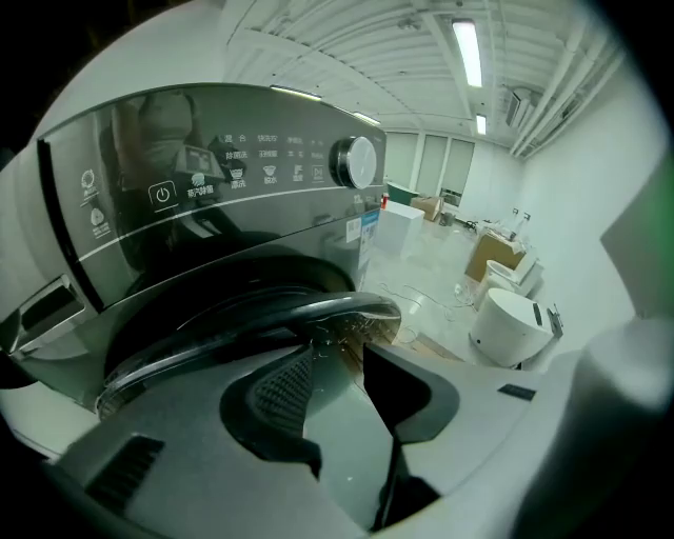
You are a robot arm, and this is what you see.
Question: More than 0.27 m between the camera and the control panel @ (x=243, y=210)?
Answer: No

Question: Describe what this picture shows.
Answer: A fisheye view over a gripper's jaws shows a dark front-loading washing machine with its round door ajar, in a white room with boxes and other items on the floor behind it.

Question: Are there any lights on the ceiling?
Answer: Yes, there are bright strip lights on the ceiling.

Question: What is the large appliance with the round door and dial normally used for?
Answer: Washing clothes

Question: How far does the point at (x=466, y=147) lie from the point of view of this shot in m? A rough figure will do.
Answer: 3.6 m

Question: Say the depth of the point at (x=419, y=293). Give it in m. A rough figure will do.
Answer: 1.7 m

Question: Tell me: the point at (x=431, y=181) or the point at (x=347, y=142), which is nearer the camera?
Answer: The point at (x=347, y=142)

